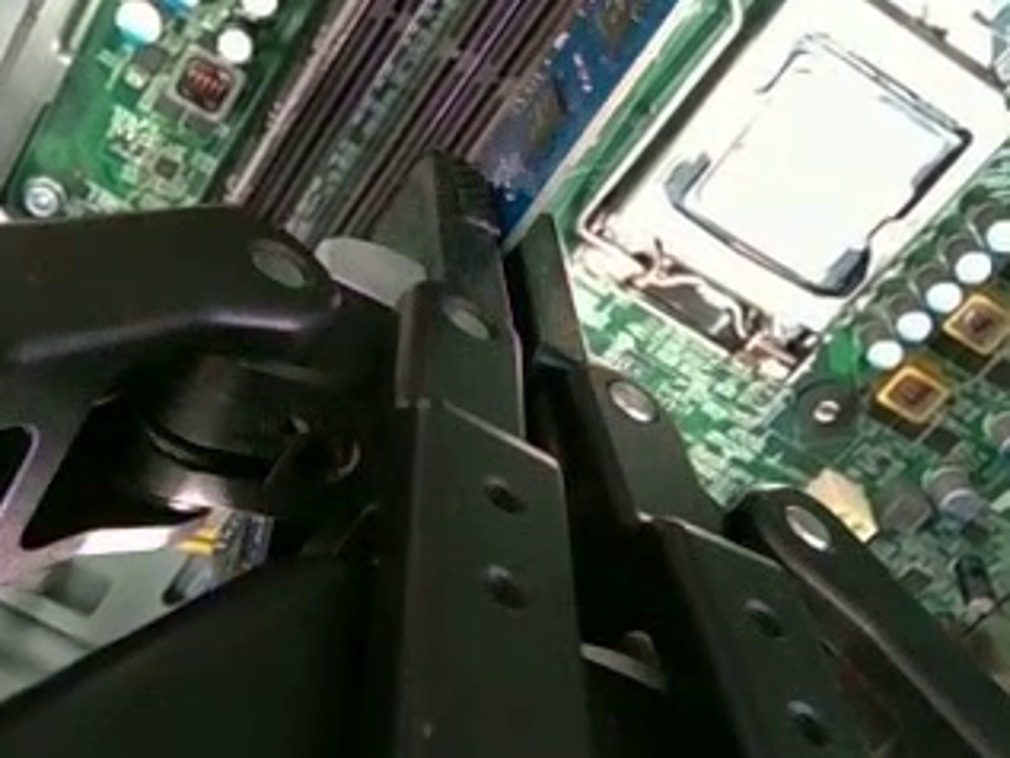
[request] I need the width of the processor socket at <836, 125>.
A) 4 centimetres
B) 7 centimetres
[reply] B) 7 centimetres
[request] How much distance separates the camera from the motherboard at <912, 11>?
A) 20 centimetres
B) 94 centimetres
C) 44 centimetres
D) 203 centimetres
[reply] A) 20 centimetres
